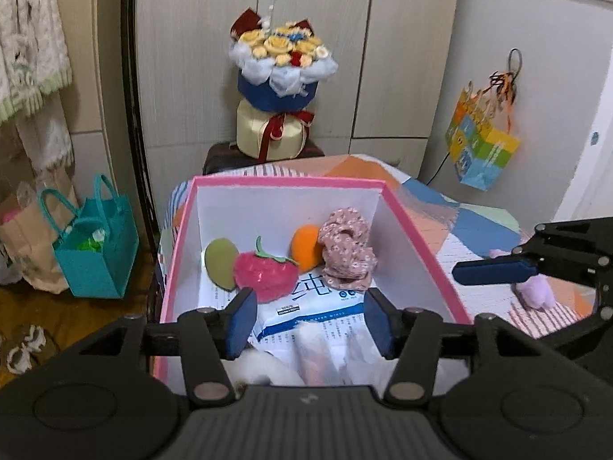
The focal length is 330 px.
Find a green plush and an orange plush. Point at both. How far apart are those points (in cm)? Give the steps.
Green plush: pixel (222, 263), depth ≈ 33.4 cm
Orange plush: pixel (306, 245), depth ≈ 34.4 cm
Difference across the image ≈ 8.8 cm
Depth difference = 34.4 − 33.4 = 1.0 cm
Distance = √(difference across the image² + depth difference²) = √(8.8² + 1.0²) = 8.9 cm
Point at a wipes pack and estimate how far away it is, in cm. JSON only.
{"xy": [303, 312], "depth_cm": 30.9}
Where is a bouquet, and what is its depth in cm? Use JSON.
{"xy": [279, 75], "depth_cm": 68.9}
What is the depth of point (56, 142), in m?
0.87
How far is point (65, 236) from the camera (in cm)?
81.0
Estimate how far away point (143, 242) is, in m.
1.20
